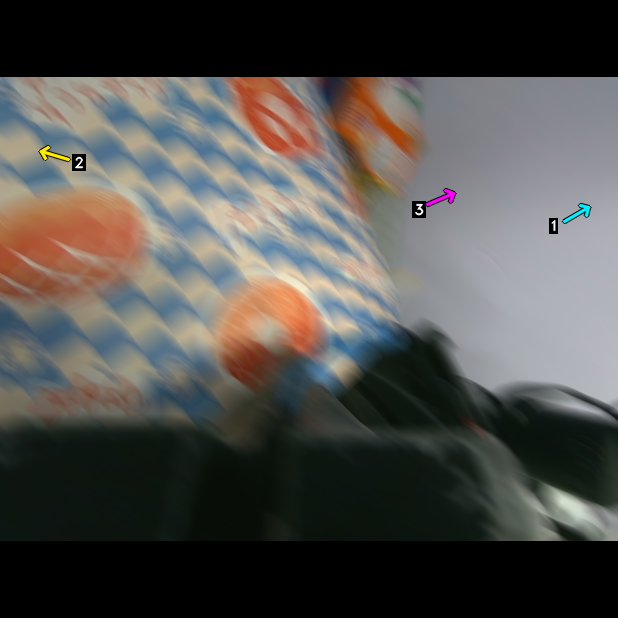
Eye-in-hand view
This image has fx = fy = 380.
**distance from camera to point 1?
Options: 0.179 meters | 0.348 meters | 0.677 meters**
0.677 meters

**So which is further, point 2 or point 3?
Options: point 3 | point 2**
point 3

